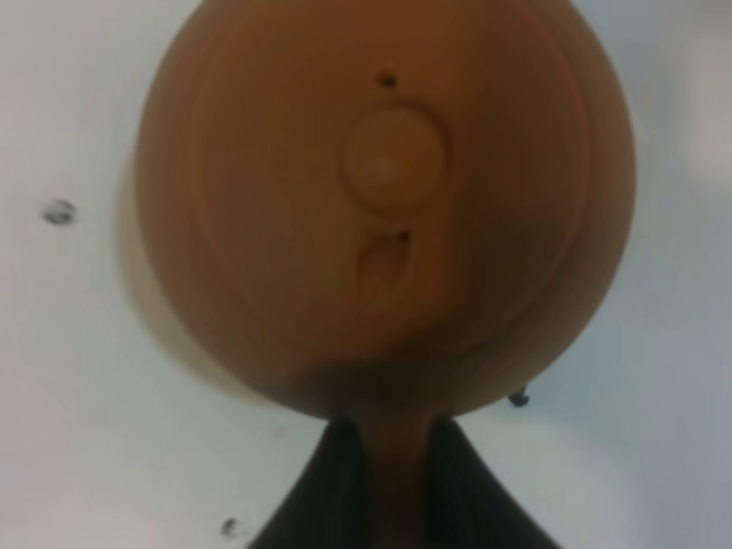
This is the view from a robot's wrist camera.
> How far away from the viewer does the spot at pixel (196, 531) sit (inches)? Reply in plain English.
The spot at pixel (196, 531) sits 8.1 inches from the camera.
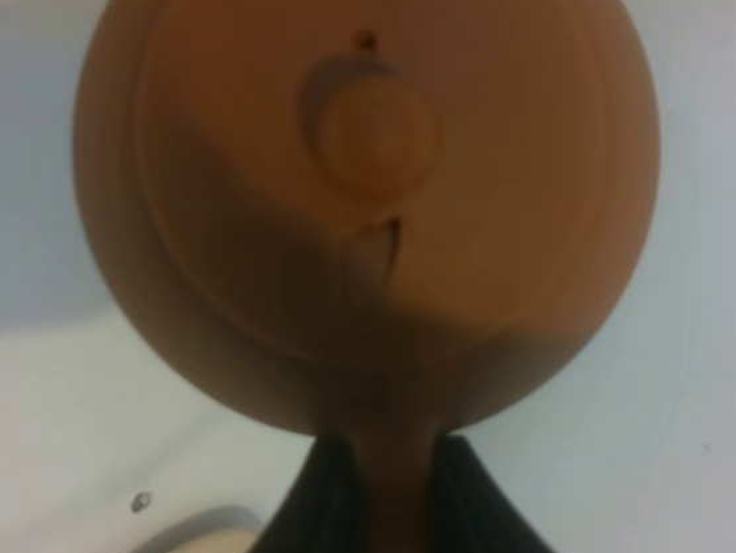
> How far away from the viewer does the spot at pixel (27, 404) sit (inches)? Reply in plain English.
The spot at pixel (27, 404) sits 8.2 inches from the camera.
